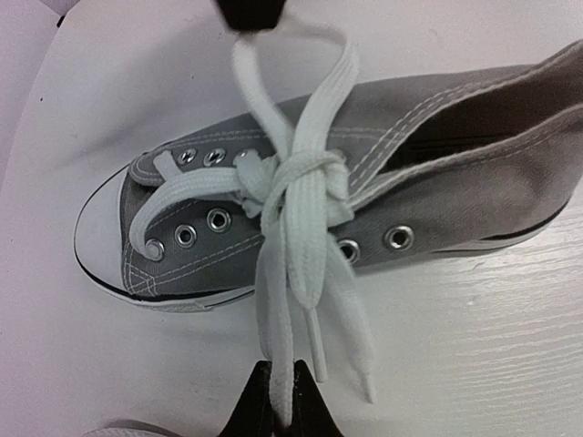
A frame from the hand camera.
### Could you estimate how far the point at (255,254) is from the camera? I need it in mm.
109mm

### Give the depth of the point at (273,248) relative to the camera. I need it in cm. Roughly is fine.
8cm

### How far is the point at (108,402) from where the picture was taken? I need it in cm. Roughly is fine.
17cm

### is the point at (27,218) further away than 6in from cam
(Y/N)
Y

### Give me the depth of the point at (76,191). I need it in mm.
229mm

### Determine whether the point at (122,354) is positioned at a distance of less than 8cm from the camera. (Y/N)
N

